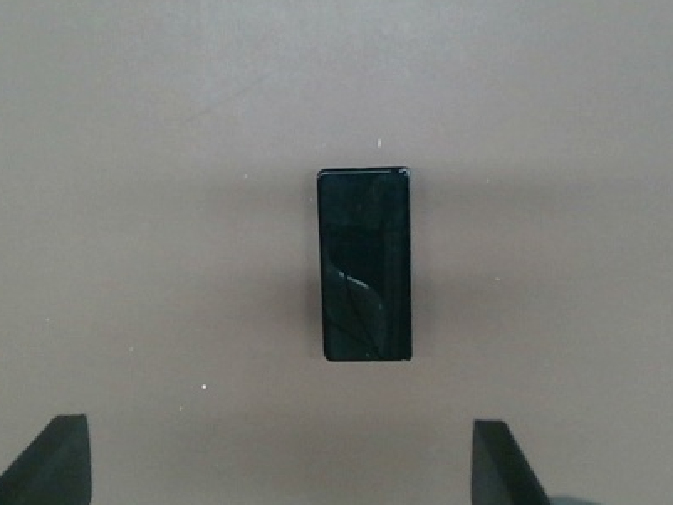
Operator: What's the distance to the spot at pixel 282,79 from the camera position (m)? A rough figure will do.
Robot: 0.49
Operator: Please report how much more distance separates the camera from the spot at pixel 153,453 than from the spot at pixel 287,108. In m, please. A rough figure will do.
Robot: 0.08
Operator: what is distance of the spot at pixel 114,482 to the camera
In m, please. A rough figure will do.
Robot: 0.58
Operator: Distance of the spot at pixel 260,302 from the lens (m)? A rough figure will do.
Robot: 0.54
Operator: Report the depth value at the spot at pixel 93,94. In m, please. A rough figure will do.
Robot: 0.50
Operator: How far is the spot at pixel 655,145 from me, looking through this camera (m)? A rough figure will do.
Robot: 0.50
